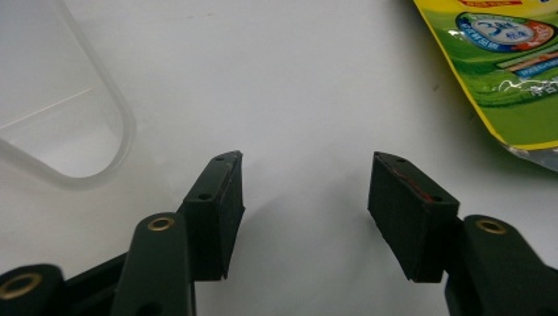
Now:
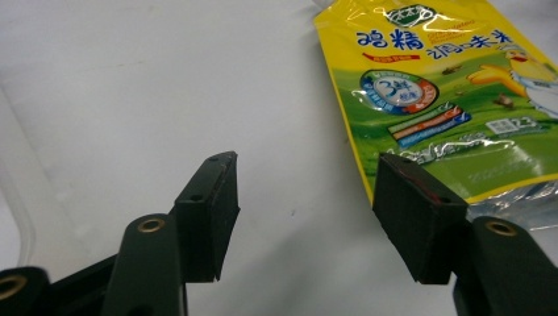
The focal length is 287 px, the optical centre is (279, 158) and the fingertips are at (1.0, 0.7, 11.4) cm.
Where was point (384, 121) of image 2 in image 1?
[490, 59]
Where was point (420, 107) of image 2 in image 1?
[534, 44]
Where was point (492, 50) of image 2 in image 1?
out of view
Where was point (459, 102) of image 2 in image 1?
out of view
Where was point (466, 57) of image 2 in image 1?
out of view
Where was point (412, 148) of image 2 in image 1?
[538, 76]
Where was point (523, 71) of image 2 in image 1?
out of view
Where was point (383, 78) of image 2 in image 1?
[481, 20]
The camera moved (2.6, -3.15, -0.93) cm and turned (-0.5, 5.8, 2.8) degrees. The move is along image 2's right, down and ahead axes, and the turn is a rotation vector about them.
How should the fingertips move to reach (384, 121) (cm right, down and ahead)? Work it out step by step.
In image 1: (490, 59)
Lens distortion: small
Corrected for the turn = (490, 59) rotated by (0.5, -5.8, -2.8) degrees = (444, 54)
Shift in y = 54 − 121 = -67 px
Pixels from centre = 54 − 158 = -104 px
Depth = (focal length × move down − pixels from centre × move ahead) / shift = (287 × (-3.15) − (-104) × (-0.93)) / (-67) = (-904.05 − 96.72) / (-67) = -1000.77 / (-67) = 14.9 cm
Right of the camera = (x − centre x) × depth / focal length = (384 − 279) × 14.9 / 287 = 5.5 cm
Down from the camera = (y − centre y) × depth / focal length = (121 − 158) × 14.9 / 287 = -1.9 cm
From the fingertips = (right, down, depth) − fingertips = (5.5, -1.9, 14.9) − (1.0, 0.7, 11.4) = (4.5, -2.6, 3.5) cm
Between the fingers? no
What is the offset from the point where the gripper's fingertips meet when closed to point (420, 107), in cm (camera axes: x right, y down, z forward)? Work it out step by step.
In image 1: (534, 44)
Lens distortion: small
Corrected for the turn = (534, 44) rotated by (0.5, -5.8, -2.8) degrees = (482, 39)
Shift in y = 39 − 107 = -68 px
Pixels from centre = 39 − 158 = -119 px
Depth = (focal length × move down − pixels from centre × move ahead) / shift = (287 × (-3.15) − (-119) × (-0.93)) / (-68) = (-904.05 − 110.67) / (-68) = -1014.72 / (-68) = 14.9 cm
Right of the camera = (x − centre x) × depth / focal length = (420 − 279) × 14.9 / 287 = 7.3 cm
Down from the camera = (y − centre y) × depth / focal length = (107 − 158) × 14.9 / 287 = -2.6 cm
From the fingertips = (right, down, depth) − fingertips = (7.3, -2.6, 14.9) − (1.0, 0.7, 11.4) = (6.3, -3.3, 3.5) cm
Between the fingers? no
